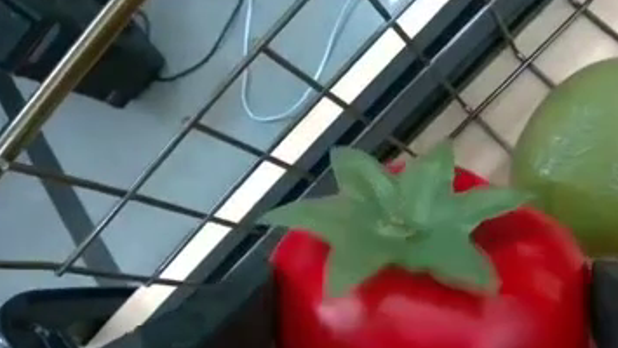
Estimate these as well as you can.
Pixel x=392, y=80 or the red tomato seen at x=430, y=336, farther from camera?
pixel x=392, y=80
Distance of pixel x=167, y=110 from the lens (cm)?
138 cm
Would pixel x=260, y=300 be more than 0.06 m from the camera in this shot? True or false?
true
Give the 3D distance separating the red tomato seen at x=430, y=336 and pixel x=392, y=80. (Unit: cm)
13 cm
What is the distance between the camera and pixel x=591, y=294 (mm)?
98 mm
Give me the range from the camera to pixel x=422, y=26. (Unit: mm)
193 mm
